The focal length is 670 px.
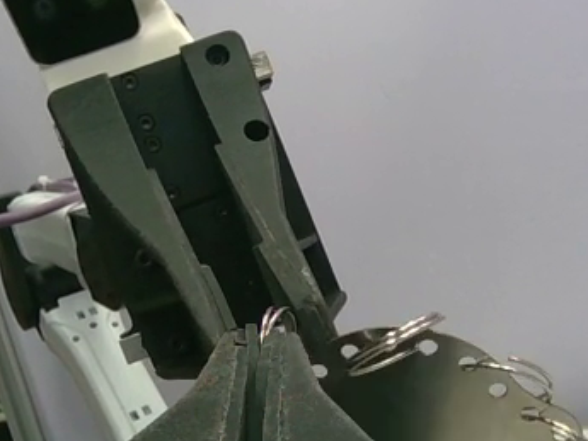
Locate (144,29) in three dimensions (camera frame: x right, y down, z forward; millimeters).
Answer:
(-55, -70, 249)

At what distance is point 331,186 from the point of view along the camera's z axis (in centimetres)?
73.1

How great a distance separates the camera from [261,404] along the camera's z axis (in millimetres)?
97

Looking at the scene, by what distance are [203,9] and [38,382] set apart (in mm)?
467

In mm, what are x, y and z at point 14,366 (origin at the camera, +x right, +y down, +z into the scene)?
(-320, 168, 754)

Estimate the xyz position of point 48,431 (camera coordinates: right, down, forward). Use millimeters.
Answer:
(-296, 255, 790)

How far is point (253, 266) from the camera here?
0.742 feet

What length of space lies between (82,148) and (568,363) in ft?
2.275

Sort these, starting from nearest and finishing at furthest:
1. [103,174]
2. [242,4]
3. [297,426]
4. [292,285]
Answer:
[297,426] < [292,285] < [103,174] < [242,4]

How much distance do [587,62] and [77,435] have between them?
0.716 m

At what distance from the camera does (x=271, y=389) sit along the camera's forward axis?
103 mm

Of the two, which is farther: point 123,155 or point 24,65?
point 24,65

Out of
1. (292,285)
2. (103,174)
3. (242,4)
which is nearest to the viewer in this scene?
(292,285)

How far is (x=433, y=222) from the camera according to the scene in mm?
734

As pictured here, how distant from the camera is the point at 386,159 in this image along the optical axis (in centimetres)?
72.3

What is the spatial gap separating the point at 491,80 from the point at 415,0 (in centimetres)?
11.5

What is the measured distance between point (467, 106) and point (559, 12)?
0.129 m

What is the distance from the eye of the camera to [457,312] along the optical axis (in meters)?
0.751

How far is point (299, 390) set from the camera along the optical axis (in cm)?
10.2

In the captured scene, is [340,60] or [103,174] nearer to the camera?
[103,174]

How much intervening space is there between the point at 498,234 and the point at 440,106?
15.4cm

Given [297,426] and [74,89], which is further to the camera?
[74,89]

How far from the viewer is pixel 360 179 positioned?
72.8cm
